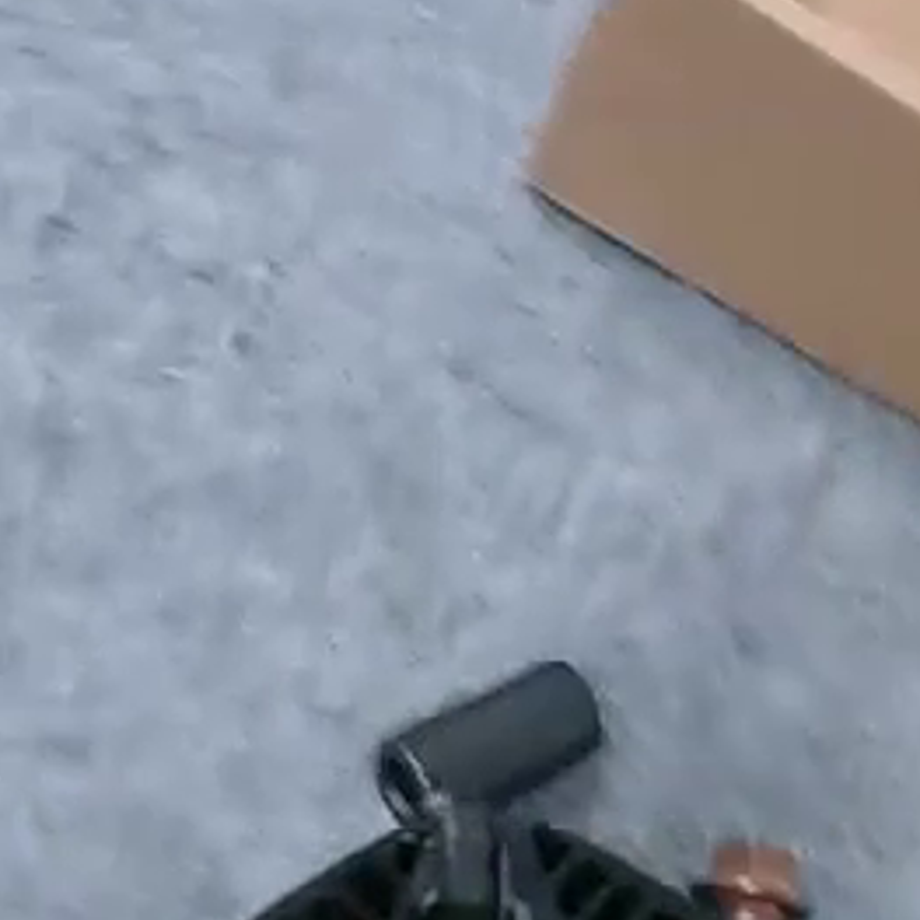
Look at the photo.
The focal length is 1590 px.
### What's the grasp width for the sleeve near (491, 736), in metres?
0.017

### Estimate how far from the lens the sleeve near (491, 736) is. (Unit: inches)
9.8

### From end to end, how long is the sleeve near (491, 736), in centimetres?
3.8

